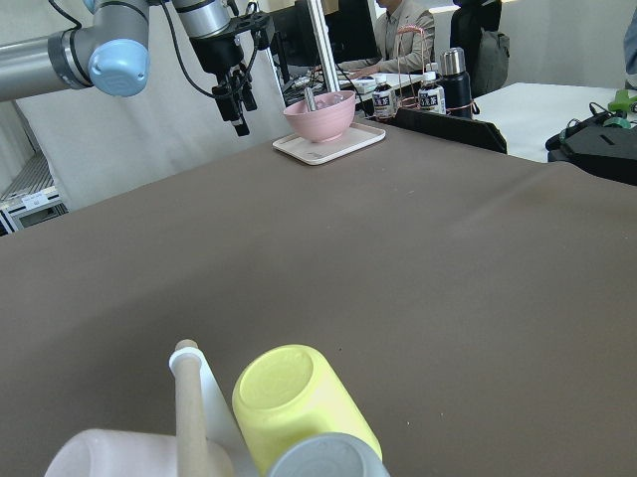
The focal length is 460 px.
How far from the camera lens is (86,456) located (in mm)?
225

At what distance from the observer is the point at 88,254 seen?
3.115 ft

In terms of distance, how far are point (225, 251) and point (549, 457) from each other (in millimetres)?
581

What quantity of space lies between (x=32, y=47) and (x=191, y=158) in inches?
53.26

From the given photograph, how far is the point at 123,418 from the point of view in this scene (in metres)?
0.49

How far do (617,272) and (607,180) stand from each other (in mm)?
239

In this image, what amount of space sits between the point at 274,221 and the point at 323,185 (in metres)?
0.16

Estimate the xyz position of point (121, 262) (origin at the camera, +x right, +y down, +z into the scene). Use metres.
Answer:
(-0.373, 0.049, 0.868)

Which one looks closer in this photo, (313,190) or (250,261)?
(250,261)

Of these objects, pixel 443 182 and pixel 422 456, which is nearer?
pixel 422 456

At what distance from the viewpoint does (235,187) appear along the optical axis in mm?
1100

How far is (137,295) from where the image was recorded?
73.4cm

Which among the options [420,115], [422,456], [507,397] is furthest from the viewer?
[420,115]

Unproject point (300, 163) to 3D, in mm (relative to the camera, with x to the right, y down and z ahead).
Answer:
(-49, -183, 1141)

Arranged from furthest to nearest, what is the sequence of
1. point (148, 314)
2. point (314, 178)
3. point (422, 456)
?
point (314, 178) → point (148, 314) → point (422, 456)

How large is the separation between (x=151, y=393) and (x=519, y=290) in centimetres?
42.9

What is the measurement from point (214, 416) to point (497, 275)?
1.277 ft

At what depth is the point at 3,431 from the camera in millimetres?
523

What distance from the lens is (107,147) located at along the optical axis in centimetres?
180.3

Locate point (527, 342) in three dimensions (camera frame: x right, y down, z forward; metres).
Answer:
(0.200, 0.102, 0.445)

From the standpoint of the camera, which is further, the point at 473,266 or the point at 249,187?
the point at 249,187

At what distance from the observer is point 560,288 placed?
0.50 meters

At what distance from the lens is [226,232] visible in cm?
87.5
